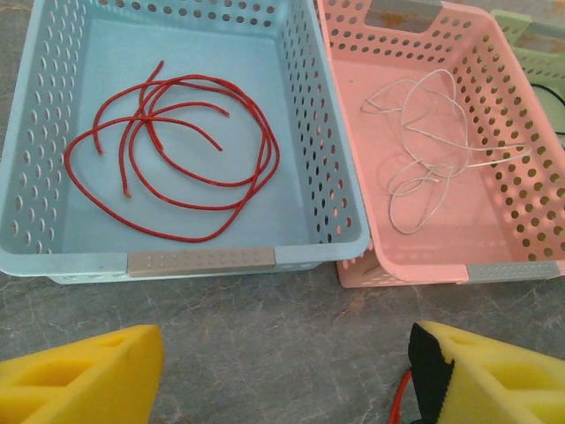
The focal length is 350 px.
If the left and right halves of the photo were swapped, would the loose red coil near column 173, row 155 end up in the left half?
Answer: No.
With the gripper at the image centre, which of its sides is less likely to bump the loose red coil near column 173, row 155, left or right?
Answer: Right.
